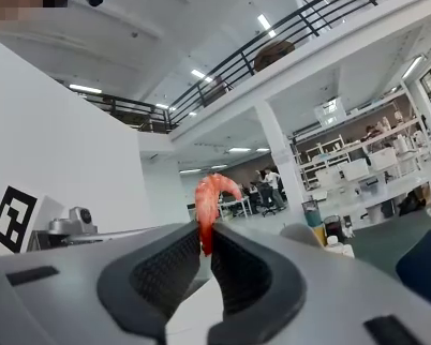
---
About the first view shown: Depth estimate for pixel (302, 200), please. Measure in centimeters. 229 centimetres.
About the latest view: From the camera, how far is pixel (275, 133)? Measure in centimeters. 242 centimetres.
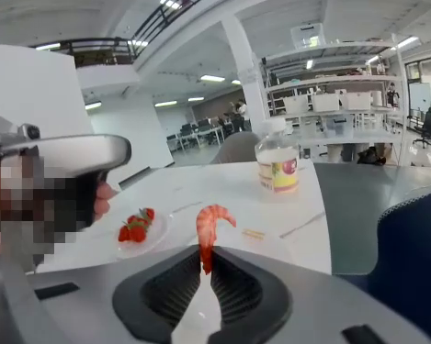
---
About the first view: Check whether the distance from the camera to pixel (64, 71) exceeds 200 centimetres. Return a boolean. True
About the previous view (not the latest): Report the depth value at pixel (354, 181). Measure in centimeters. 185 centimetres.
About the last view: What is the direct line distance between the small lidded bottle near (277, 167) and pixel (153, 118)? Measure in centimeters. 521 centimetres.
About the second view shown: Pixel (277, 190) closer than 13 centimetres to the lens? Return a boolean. False
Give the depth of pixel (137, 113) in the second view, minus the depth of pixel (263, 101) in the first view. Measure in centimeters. 153 centimetres.
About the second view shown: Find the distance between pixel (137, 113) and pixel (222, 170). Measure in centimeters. 477 centimetres.
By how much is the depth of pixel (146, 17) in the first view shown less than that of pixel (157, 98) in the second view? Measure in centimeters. 216 centimetres.
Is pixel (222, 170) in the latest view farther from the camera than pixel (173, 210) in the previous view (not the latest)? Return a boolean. False
